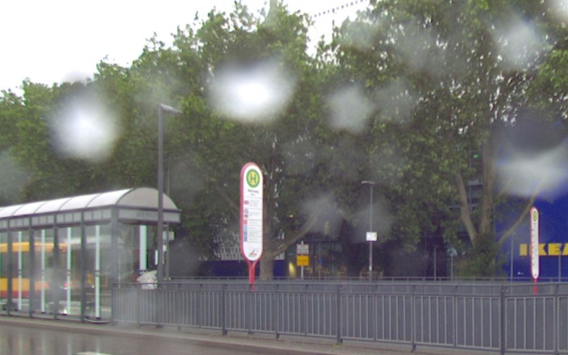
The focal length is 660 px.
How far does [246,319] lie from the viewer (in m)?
11.7

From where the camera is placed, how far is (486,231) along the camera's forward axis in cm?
3508

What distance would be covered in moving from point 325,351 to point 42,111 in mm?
51149

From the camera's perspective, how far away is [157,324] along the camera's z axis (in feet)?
44.5

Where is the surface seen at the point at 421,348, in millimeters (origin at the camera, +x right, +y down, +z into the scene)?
(2011, 2430, 9367)

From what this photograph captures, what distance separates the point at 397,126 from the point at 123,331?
80.1 feet

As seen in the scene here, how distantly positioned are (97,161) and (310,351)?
40.0 m

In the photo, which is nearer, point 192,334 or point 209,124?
point 192,334

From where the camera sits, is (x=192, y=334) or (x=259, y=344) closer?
(x=259, y=344)

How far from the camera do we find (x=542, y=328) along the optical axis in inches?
307

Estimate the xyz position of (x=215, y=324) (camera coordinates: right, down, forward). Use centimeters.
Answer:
(-127, 269, 1237)

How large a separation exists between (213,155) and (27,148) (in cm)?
2273

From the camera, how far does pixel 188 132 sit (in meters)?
42.4

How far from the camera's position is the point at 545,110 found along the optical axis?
2674 centimetres

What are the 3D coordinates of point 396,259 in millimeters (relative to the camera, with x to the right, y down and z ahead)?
(10184, 7121, 58567)

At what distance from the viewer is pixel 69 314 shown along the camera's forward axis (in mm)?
16539

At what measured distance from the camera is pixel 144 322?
13901 millimetres

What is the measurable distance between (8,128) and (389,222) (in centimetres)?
3642

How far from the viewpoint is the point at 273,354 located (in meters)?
10.3

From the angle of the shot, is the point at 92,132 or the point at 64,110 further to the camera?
the point at 64,110

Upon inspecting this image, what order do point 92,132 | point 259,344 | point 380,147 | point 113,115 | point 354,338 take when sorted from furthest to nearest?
1. point 92,132
2. point 113,115
3. point 380,147
4. point 259,344
5. point 354,338

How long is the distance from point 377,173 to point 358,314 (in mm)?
22823

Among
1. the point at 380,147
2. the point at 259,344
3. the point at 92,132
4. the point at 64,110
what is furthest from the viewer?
the point at 64,110
